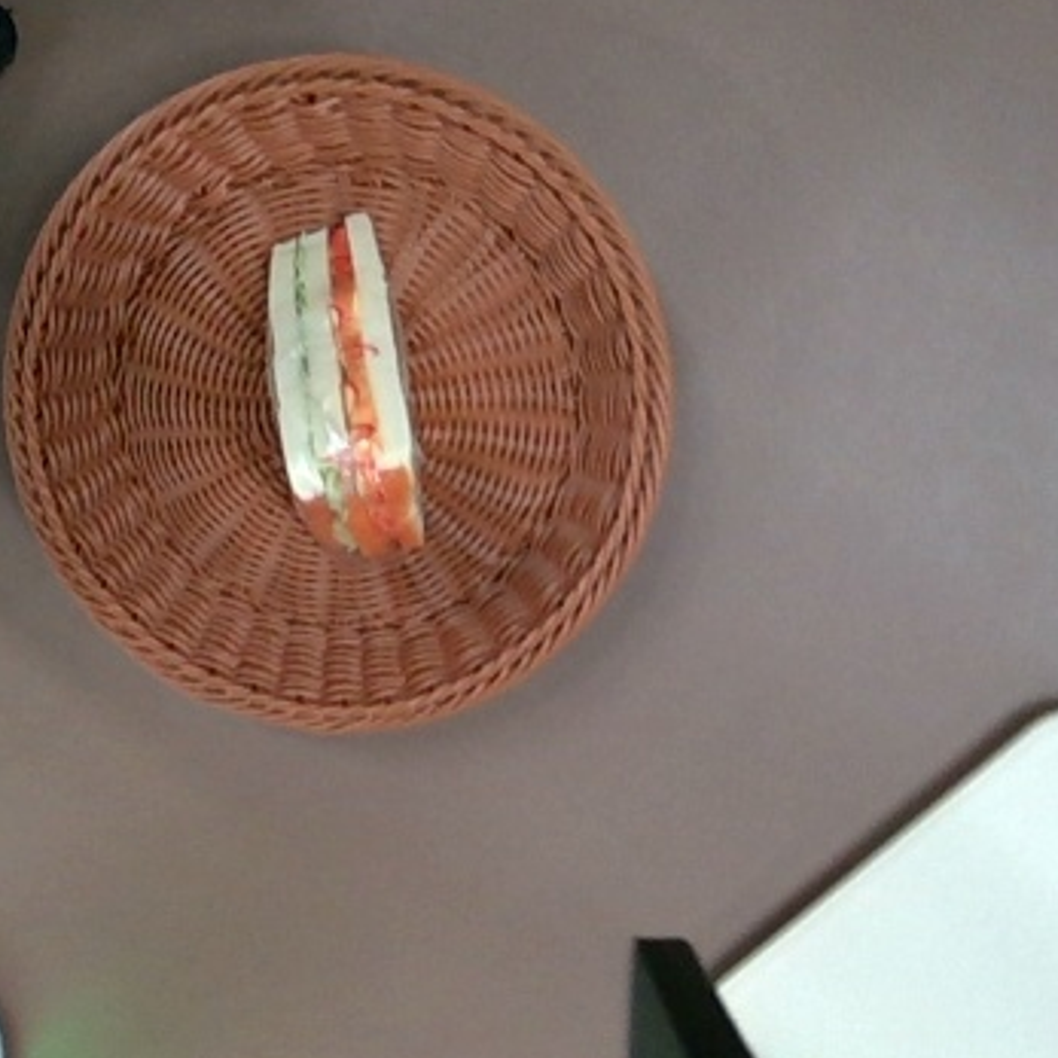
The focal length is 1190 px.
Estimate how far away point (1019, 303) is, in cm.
52.4
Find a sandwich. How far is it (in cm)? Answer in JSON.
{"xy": [349, 385], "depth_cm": 47.2}
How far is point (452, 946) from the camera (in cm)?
62.7
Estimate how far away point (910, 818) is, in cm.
58.1
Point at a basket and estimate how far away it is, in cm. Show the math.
Pixel: (120, 532)
Edge pixels: (125, 128), (548, 656)
Span in the image = √((548 - 125)² + (656 - 128)²) = 677 px
Actual span ≈ 29.5 cm
Depth = focal length · actual span / span in the image = 1190 · 29.5 / 677 = 51.9 cm
